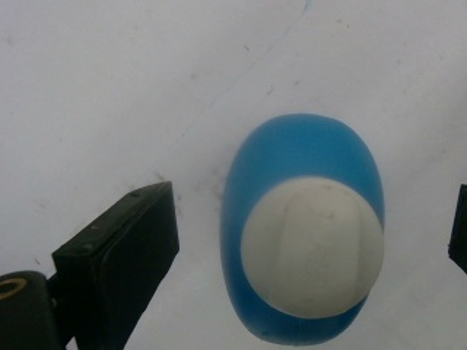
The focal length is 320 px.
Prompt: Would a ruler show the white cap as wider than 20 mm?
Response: yes

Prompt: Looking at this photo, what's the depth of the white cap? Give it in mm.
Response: about 61 mm

